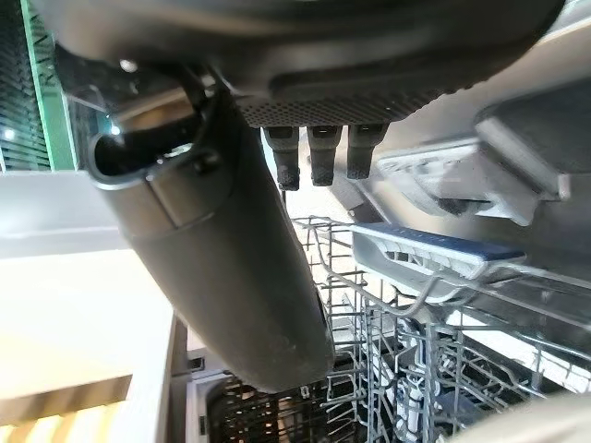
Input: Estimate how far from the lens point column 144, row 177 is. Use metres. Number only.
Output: 0.053
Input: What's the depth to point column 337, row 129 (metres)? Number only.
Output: 0.136
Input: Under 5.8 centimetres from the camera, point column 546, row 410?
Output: no
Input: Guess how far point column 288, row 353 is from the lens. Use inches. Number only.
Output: 3.3
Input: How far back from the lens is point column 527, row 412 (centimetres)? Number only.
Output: 11.3
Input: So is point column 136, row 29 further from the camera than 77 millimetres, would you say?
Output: no
